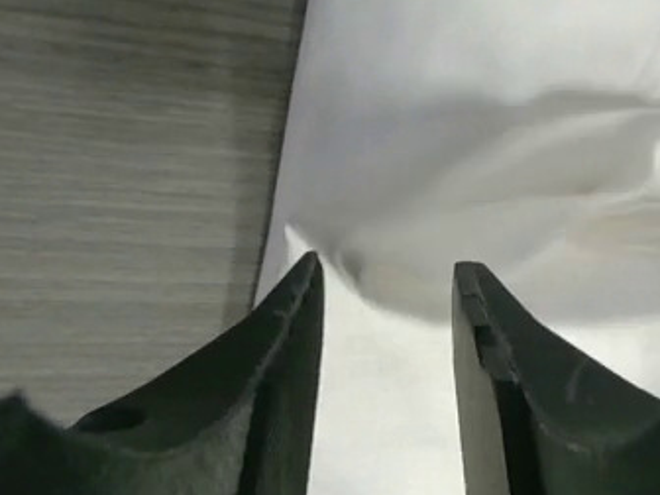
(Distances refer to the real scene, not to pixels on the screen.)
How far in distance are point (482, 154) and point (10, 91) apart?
0.345 ft

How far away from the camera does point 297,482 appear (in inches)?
4.09

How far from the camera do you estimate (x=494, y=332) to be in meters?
0.10

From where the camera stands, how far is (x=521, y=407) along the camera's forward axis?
76 mm

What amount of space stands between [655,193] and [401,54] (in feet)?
0.27

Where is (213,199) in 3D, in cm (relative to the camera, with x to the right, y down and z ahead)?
(-2.8, -1.2, 19.1)

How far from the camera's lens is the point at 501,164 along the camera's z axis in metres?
0.19

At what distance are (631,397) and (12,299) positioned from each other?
0.16 meters

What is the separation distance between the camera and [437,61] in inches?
6.79

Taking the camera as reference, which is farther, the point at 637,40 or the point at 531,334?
the point at 637,40

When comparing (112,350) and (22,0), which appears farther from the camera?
(112,350)

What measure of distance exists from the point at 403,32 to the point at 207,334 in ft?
0.32

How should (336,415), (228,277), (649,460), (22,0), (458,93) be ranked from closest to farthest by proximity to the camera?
(649,460)
(22,0)
(458,93)
(228,277)
(336,415)

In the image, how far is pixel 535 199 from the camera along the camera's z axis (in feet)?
0.63

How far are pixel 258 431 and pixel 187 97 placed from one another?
0.11m

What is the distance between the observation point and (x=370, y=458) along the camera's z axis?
245mm

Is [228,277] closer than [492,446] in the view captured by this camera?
No

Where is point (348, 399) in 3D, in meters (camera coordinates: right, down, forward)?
(0.006, 0.043, 0.227)

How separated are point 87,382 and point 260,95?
0.09 m

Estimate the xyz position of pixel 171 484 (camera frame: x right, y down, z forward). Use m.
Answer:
(-0.009, 0.014, 0.049)

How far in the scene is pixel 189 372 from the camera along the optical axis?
9.2 centimetres

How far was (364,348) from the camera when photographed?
21.6 cm

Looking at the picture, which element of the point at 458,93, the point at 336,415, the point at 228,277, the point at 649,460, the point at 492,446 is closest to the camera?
the point at 649,460
